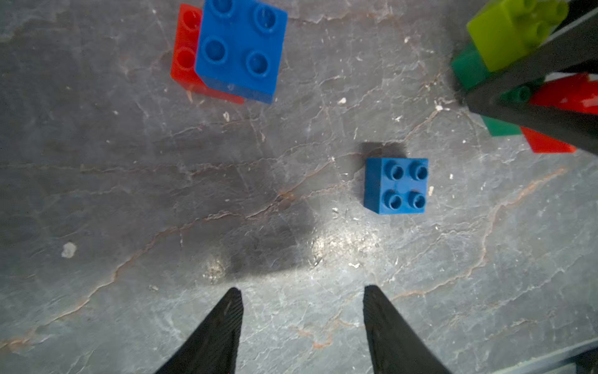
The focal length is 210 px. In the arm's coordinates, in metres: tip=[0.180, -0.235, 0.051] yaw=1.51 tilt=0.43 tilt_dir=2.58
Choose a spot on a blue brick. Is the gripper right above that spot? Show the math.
Blue brick: at (396, 186)
Where the gripper would land: (287, 258)
Error right in the picture ≈ 0.063 m
Error up in the picture ≈ 0.045 m
Picture right, in the arm's axes = (cos(yaw), sin(yaw)) = (cos(1.51), sin(1.51)) = (0.061, 0.998)
Picture up, in the arm's axes = (-sin(yaw), cos(yaw)) = (-0.998, 0.061)
Move = error right · picture right + error up · picture up = 0.063 · (0.061, 0.998) + 0.045 · (-0.998, 0.061) = (-0.041, 0.066) m
Target = tip + move = (0.180, -0.235) + (-0.041, 0.066) = (0.139, -0.169) m
Distance to move = √((-0.041)² + 0.066²) = 0.078 m
Lined up (within 0.02 m)? 0.078 ≥ 0.02, so no
